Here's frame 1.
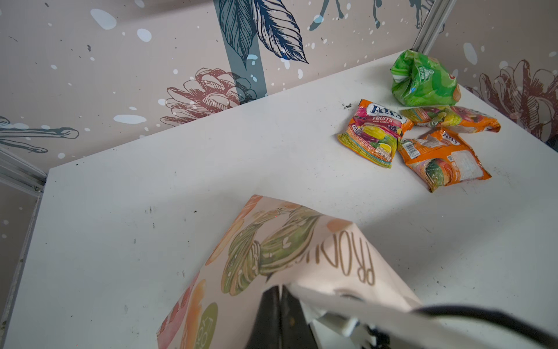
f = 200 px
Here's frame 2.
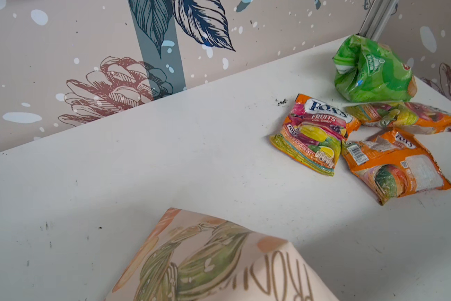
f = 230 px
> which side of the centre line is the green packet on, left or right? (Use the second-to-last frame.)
right
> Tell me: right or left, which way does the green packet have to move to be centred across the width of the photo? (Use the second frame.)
left
